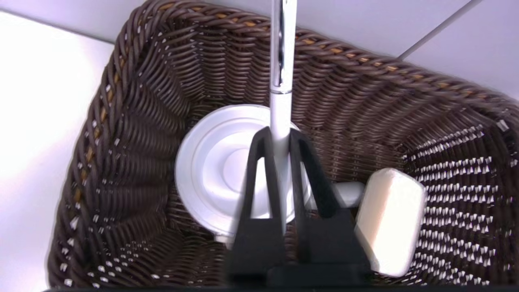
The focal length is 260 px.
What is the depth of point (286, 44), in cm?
10.5
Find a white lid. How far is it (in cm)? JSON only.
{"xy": [213, 151], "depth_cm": 22.2}
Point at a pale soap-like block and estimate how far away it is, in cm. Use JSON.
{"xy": [390, 216], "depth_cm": 21.9}
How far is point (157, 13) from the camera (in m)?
0.18
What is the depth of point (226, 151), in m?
0.22
